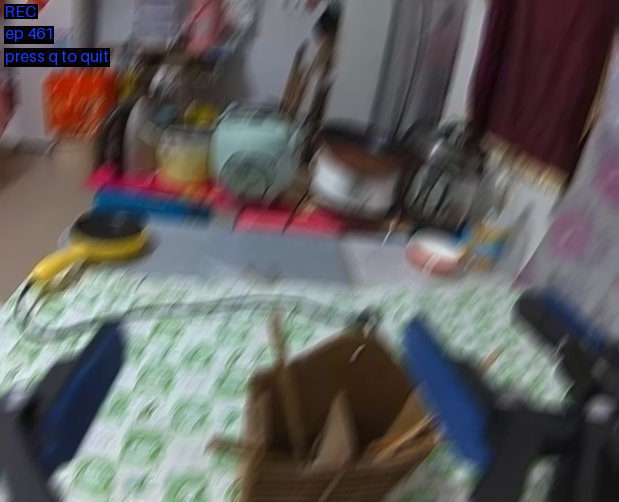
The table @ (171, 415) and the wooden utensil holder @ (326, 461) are 7.8 in apart.
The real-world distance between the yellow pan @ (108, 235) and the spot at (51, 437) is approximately 24.5 in.
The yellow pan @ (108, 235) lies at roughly 23.3 in from the camera.
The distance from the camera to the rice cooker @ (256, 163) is 31.5 in.
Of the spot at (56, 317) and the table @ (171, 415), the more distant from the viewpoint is the spot at (56, 317).
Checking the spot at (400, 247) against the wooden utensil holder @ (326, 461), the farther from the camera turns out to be the spot at (400, 247).
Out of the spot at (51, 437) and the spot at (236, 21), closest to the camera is the spot at (51, 437).
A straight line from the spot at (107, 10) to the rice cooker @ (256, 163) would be 80.7 in long.
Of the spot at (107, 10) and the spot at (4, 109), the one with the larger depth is the spot at (107, 10).
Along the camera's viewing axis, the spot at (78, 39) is 62.9 in out.
